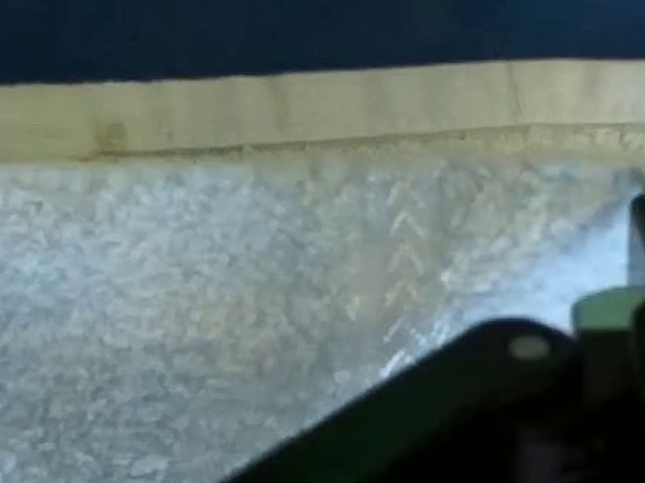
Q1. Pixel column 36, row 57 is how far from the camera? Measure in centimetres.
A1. 23 cm.

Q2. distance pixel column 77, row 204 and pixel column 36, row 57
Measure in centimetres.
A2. 3 cm.

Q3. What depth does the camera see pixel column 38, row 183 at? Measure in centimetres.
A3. 22 cm.

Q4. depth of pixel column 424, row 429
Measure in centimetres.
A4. 11 cm.

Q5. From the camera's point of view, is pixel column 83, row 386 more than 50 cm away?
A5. No.

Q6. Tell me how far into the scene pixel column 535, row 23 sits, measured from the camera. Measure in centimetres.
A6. 23 cm.

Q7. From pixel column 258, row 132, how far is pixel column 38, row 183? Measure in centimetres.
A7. 4 cm.

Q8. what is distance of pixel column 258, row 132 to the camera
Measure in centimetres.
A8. 23 cm.

